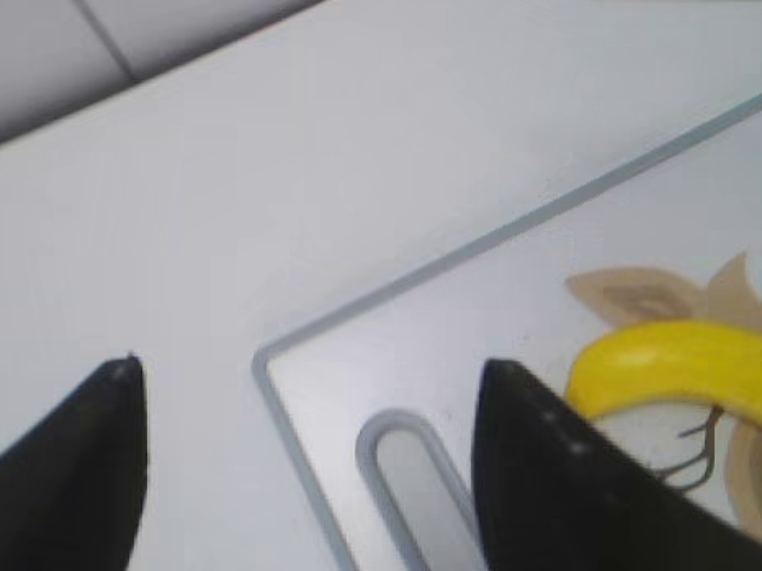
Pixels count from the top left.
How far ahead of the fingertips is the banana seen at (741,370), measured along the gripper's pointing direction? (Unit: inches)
7.6 inches.
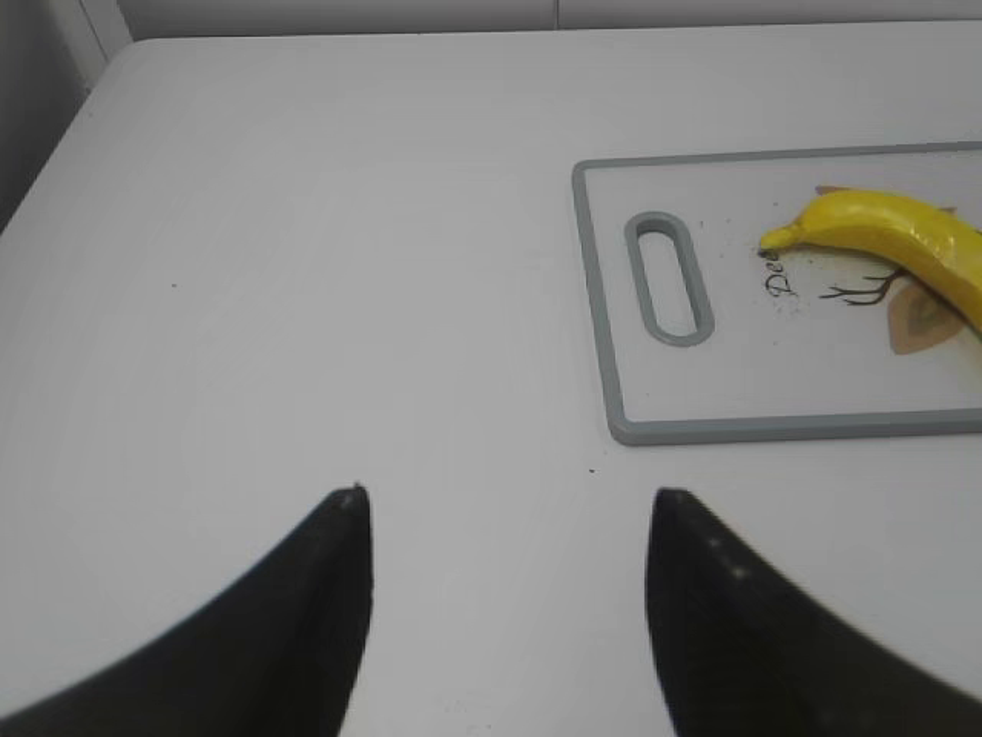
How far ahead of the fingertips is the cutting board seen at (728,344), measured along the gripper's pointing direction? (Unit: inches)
11.6 inches.
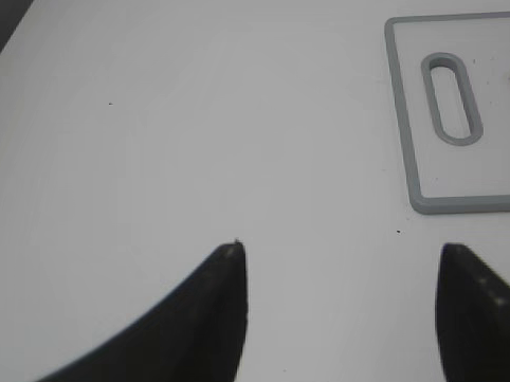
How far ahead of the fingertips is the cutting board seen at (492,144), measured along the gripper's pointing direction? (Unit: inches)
11.6 inches.
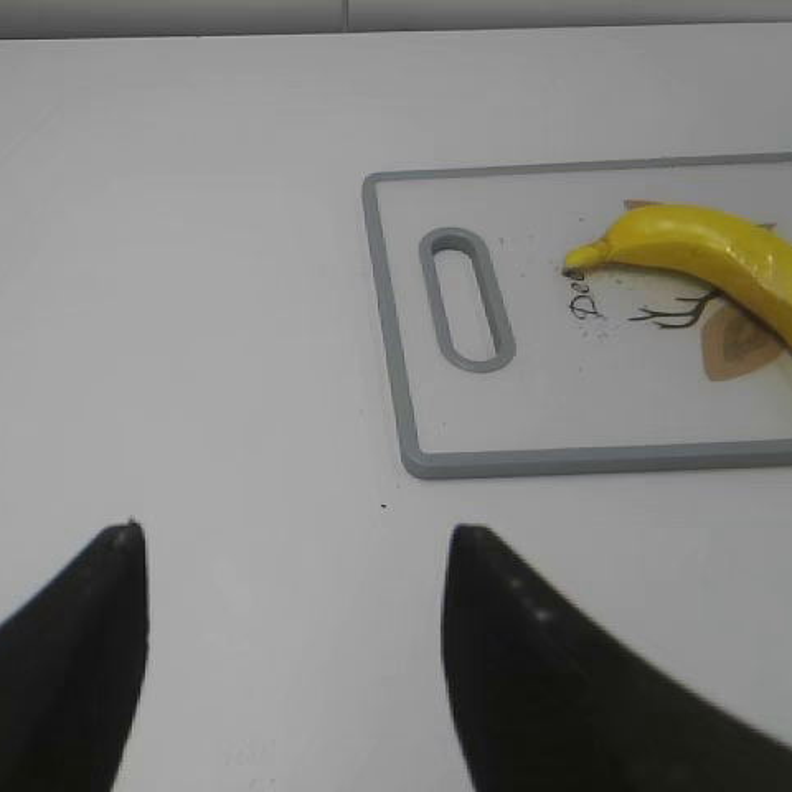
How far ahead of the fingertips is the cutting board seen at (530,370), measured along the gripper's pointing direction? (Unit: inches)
11.6 inches.
